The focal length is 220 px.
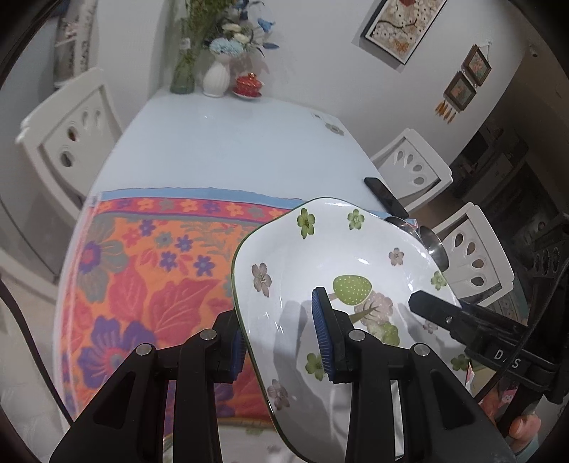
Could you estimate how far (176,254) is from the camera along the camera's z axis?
0.887 ft

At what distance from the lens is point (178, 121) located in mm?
470

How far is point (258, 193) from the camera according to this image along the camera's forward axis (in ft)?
1.309

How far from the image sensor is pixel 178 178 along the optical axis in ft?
1.160

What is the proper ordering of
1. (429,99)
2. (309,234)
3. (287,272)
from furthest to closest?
1. (429,99)
2. (309,234)
3. (287,272)

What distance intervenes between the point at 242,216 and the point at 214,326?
0.275 meters

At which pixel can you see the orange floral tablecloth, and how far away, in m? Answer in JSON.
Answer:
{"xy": [149, 278], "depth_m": 0.237}

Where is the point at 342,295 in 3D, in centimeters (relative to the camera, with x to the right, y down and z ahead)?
(4.4, 4.2, 15.0)

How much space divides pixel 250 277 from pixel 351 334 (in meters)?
0.055

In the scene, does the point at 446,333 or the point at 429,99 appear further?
the point at 429,99

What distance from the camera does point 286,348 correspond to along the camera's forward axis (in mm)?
105

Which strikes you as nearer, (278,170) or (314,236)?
(314,236)

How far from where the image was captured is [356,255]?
0.578ft

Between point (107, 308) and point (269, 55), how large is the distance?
0.897m

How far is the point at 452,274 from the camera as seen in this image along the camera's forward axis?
2.000 feet

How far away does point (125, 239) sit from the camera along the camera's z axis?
25.0 cm

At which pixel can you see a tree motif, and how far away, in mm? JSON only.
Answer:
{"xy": [352, 290], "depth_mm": 157}

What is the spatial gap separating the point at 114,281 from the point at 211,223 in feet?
0.550

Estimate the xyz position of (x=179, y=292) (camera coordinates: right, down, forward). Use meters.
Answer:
(-0.127, 0.068, 0.243)
